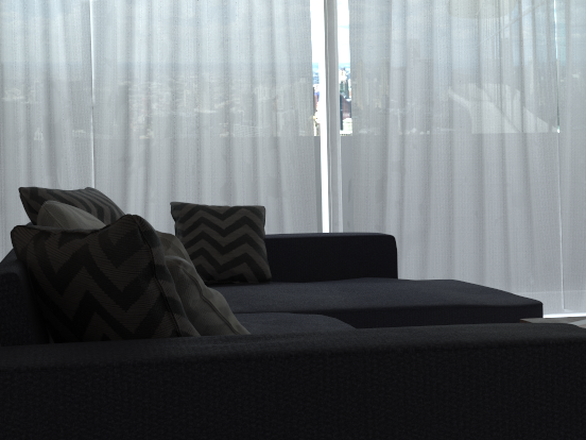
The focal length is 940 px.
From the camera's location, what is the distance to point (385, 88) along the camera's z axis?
473 cm

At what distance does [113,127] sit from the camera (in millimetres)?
4548

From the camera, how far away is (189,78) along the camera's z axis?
4.62 metres

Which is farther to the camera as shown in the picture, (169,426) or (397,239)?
(397,239)

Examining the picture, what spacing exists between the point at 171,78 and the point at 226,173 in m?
0.54

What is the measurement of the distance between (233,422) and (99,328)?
1.07ft

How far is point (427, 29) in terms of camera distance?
4.79 metres

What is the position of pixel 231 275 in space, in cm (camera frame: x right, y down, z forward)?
(-25, 23, 381)

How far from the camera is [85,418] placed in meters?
1.24

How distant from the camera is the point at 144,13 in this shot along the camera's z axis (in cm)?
454

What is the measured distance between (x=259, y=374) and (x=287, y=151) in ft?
11.5

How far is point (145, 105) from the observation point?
454 cm

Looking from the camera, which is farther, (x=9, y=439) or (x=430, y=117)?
(x=430, y=117)

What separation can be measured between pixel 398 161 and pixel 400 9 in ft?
2.53

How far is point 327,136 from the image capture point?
4.86 meters

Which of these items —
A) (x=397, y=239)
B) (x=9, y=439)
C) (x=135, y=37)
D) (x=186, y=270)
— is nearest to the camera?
(x=9, y=439)

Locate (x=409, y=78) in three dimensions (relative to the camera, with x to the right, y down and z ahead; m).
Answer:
(0.59, -0.73, 4.86)

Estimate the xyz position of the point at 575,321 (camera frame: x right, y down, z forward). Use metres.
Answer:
(0.74, 0.26, 2.55)

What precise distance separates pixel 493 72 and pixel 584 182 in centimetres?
75

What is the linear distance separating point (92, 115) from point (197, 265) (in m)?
1.15

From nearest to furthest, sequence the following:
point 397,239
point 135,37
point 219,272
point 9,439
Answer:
point 9,439, point 219,272, point 135,37, point 397,239

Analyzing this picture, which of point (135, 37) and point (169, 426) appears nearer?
point (169, 426)

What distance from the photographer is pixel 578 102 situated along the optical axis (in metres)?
5.06
